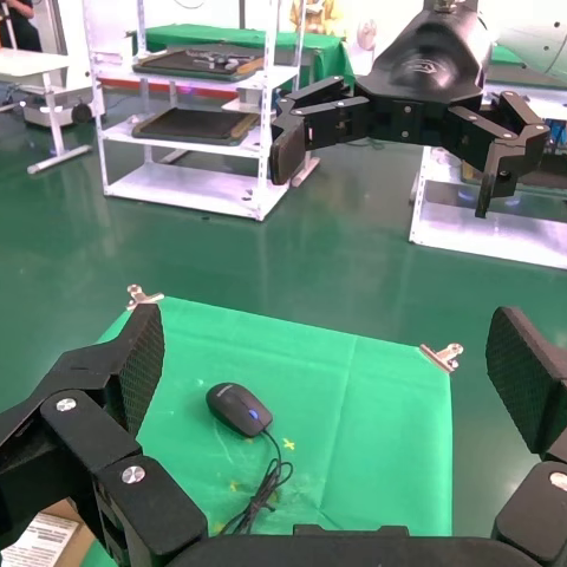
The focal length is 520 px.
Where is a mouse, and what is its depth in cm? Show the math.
Position in the image: (239, 410)
Edges: (215, 386), (260, 431)
Size in the image = √((260 - 215)² + (431 - 386)²) = 64 px
Real size ≈ 8.8 cm
Depth = focal length × real size / size in the image = 520 × 8.8 / 64 = 71.5 cm
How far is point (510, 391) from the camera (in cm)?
14.0
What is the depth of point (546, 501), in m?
0.08
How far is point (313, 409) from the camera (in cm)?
73.7
